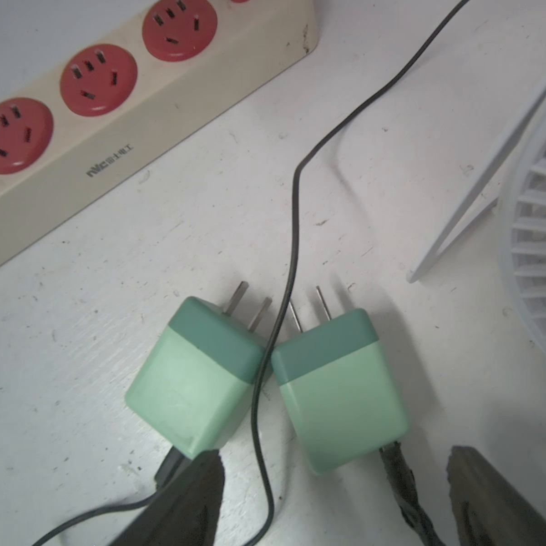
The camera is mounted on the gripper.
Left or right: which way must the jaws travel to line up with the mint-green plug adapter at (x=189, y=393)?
left
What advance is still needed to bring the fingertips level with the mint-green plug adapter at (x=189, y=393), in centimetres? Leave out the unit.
2.1
